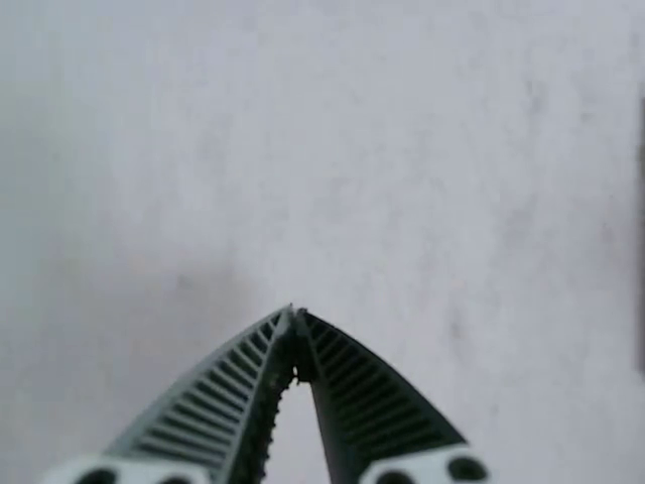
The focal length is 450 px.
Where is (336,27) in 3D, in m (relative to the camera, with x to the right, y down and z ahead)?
(0.006, -0.086, 0.183)

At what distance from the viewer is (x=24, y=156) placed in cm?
17.4

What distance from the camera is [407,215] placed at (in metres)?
0.167

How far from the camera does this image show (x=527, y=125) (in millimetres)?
173

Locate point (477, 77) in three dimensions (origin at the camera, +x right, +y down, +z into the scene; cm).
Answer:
(6.0, -6.4, 17.7)

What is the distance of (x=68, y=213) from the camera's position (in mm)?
169

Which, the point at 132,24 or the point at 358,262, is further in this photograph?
the point at 132,24

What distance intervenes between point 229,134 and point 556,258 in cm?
12.9

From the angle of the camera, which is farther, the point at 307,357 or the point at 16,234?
the point at 16,234

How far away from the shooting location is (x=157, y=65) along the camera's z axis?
181 mm

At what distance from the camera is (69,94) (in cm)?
17.9

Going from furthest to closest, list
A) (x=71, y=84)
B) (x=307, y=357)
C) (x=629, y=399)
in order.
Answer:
(x=71, y=84) → (x=629, y=399) → (x=307, y=357)

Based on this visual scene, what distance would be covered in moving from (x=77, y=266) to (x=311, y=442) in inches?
4.09

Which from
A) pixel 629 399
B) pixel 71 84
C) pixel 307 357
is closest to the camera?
pixel 307 357

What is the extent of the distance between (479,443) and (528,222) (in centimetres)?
7.9

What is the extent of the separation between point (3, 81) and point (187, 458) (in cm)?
17.7

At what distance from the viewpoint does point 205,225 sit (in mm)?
168

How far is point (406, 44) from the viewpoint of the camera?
18.0cm

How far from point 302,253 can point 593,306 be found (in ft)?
0.340

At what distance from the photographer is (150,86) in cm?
17.9

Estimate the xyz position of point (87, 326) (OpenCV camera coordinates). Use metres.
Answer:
(-0.083, 0.029, 0.161)

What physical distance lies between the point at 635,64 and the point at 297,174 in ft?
0.458
